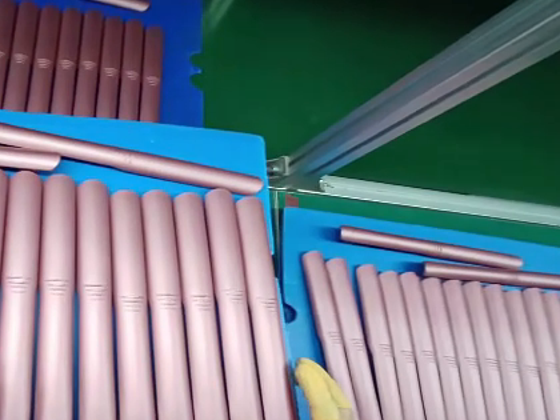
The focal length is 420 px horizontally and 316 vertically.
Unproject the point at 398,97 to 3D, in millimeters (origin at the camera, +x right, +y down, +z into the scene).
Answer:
(91, -128, 493)

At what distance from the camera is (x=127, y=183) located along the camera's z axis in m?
0.373

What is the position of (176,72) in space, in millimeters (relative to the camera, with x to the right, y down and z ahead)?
(-139, -248, 624)

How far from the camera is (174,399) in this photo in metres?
0.284

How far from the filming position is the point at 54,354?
252mm

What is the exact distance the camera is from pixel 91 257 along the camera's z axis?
1.029ft

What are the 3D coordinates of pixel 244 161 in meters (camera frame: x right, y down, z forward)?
(-0.033, -0.060, 0.441)

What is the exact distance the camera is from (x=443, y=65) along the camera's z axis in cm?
46.4

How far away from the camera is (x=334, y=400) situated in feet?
1.095

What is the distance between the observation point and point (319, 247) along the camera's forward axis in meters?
0.584

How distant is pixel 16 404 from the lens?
0.719 ft

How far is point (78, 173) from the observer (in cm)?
34.9

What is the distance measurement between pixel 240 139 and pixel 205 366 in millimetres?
286
